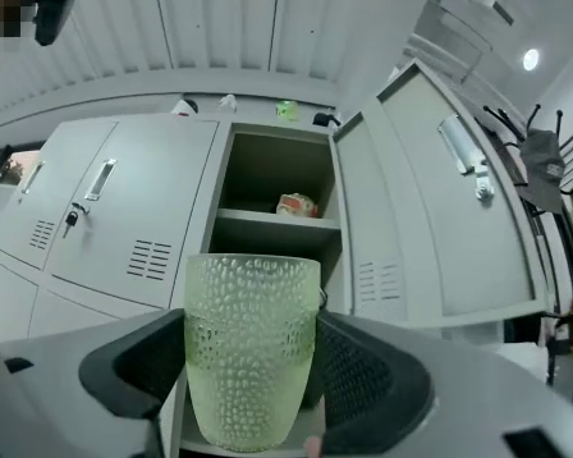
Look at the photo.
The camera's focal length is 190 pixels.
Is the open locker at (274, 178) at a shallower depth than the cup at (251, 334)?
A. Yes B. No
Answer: B
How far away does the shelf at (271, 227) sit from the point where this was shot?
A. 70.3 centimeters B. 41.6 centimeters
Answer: B
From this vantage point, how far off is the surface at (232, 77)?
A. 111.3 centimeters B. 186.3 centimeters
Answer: A
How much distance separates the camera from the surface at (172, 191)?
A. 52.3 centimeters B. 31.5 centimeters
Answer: B
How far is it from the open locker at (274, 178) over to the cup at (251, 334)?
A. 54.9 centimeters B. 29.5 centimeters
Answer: A
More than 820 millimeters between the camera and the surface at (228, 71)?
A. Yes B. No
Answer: A
